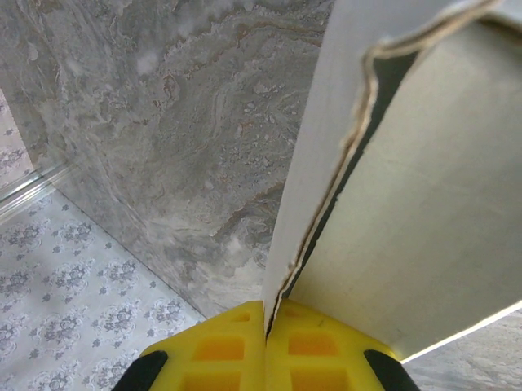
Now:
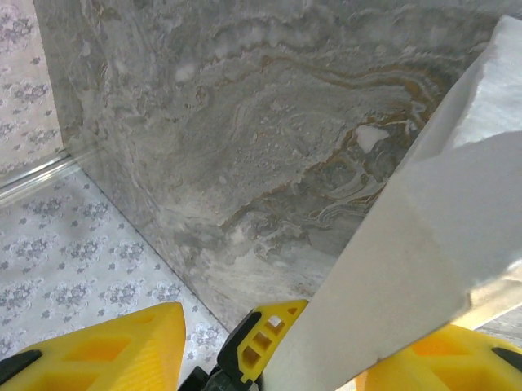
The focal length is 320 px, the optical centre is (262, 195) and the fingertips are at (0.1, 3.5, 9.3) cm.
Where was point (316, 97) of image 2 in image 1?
[310, 68]
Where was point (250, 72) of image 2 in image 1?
[224, 49]
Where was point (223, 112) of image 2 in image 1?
[199, 104]
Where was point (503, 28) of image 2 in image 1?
out of view
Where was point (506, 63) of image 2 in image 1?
out of view
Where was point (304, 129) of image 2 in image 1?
[299, 111]
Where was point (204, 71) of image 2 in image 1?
[169, 57]
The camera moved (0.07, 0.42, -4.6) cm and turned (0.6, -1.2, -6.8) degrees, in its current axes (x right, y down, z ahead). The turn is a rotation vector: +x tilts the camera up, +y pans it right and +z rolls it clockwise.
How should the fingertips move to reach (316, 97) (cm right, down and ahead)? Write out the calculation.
Match in image 1: (310, 68)
Lens distortion: small
Corrected for the turn = (310, 68) rotated by (-0.6, 1.2, 6.8) degrees = (331, 78)
Shift in y = 78 - 97 = -19 px
Pixels from centre = 78 - 195 = -117 px
Depth = (focal length * move down - pixels from centre * move ahead) / shift = (320 * 0.42 - (-117) * (-4.6)) / (-19) = (134.4 - 538.2) / (-19) = -403.8 / (-19) = 21.3 cm
Right of the camera = (x - centre x) * depth / focal length = (316 - 262) * 21.3 / 320 = 3.6 cm
Down from the camera = (y - centre y) * depth / focal length = (97 - 195) * 21.3 / 320 = -6.5 cm
Offset = (right, down, depth) - fingertips = (3.6, -6.5, 21.3) - (0.1, 3.5, 9.3) = (3.5, -10.0, 12.0) cm
Is that point where the fingertips would close? no
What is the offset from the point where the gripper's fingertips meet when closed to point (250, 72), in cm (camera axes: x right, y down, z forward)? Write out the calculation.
Match in image 1: (224, 49)
Lens distortion: small
Corrected for the turn = (224, 49) rotated by (-0.6, 1.2, 6.8) degrees = (248, 50)
Shift in y = 50 - 72 = -22 px
Pixels from centre = 50 - 195 = -145 px
Depth = (focal length * move down - pixels from centre * move ahead) / shift = (320 * 0.42 - (-145) * (-4.6)) / (-22) = (134.4 - 667) / (-22) = -532.6 / (-22) = 24.2 cm
Right of the camera = (x - centre x) * depth / focal length = (250 - 262) * 24.2 / 320 = -0.9 cm
Down from the camera = (y - centre y) * depth / focal length = (72 - 195) * 24.2 / 320 = -9.3 cm
Offset = (right, down, depth) - fingertips = (-0.9, -9.3, 24.2) - (0.1, 3.5, 9.3) = (-1.0, -12.8, 14.9) cm
Is that point where the fingertips would close? no
